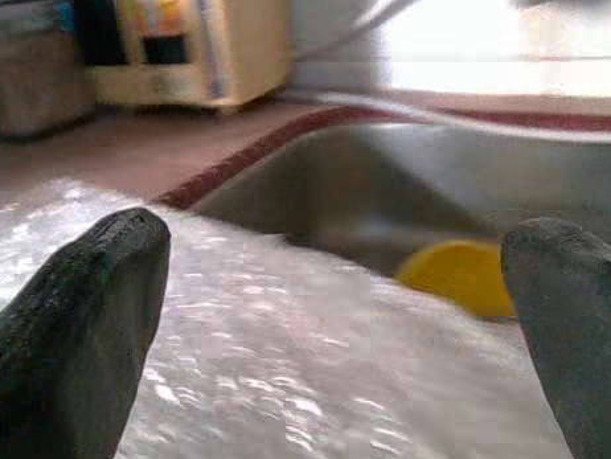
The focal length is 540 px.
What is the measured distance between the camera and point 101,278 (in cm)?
7.0

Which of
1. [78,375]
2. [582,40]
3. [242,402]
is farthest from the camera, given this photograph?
[582,40]

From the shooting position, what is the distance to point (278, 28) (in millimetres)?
612

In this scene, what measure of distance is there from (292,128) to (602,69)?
1.047 ft

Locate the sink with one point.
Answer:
(390, 196)

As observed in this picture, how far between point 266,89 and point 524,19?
28.4 cm

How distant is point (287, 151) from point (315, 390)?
0.40 meters

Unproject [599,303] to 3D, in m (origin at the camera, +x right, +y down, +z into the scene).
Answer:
(0.040, 0.010, 0.072)

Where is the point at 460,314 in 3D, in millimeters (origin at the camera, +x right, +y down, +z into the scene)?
(57, 31, 198)

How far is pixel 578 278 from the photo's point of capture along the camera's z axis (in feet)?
0.25

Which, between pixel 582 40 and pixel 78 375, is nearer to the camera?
pixel 78 375

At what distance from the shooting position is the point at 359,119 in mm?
576

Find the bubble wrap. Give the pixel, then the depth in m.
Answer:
(299, 382), 0.169 m

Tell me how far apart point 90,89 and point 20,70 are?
90 millimetres

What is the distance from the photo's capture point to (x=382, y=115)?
0.57 metres

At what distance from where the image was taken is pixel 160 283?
3.91 inches

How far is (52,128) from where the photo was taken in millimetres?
597

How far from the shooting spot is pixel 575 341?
80 millimetres

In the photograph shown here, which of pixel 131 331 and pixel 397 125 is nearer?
pixel 131 331
